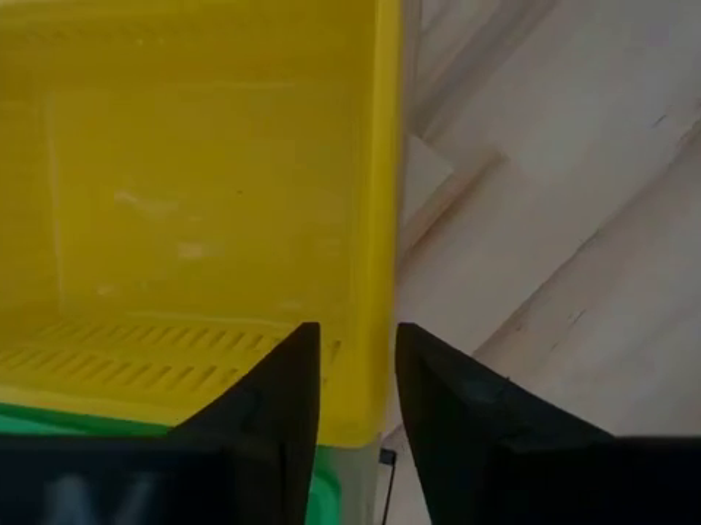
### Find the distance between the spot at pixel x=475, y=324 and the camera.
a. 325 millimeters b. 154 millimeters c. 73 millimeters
a.

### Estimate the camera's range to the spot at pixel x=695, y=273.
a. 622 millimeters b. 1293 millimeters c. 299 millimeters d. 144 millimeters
c.

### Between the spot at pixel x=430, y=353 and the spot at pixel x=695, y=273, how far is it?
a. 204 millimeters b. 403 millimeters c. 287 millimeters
c.

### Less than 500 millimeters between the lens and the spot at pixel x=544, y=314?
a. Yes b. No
a.

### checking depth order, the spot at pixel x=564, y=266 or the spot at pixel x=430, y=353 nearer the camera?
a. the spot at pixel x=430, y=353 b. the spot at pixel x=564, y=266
a.

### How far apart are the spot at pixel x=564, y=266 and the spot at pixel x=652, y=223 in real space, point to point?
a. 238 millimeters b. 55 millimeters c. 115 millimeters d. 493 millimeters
b.

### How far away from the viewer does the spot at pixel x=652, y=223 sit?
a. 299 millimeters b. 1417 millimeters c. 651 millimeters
a.

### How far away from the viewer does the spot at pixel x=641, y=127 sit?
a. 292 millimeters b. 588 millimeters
a.

